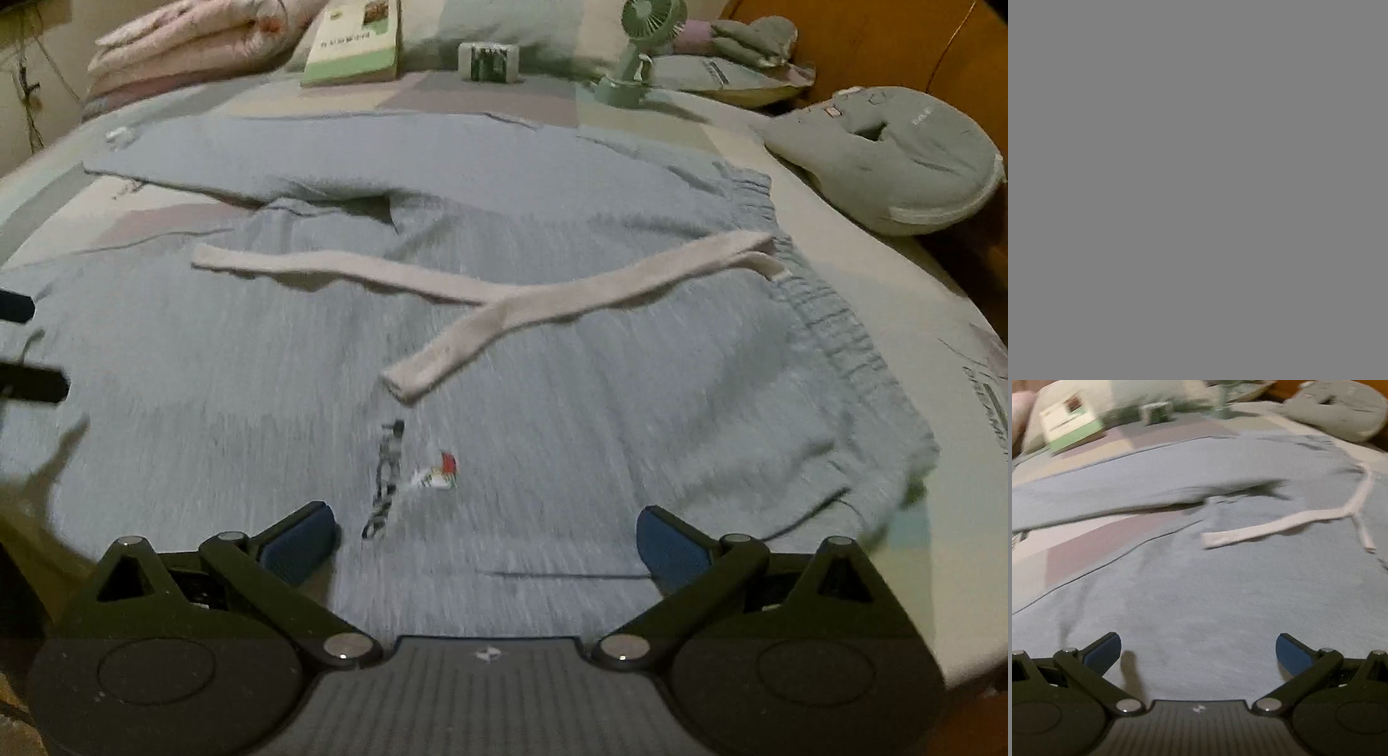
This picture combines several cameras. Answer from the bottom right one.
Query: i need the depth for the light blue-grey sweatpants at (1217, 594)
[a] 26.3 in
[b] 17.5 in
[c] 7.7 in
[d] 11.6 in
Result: [c]
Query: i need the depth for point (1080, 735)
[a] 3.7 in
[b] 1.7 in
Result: [b]
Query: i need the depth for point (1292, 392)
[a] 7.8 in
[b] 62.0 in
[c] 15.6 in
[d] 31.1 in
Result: [d]
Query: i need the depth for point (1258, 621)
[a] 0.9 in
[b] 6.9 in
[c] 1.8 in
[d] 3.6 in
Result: [b]
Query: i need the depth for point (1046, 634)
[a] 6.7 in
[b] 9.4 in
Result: [a]
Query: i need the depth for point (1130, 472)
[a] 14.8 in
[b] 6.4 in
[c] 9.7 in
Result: [a]
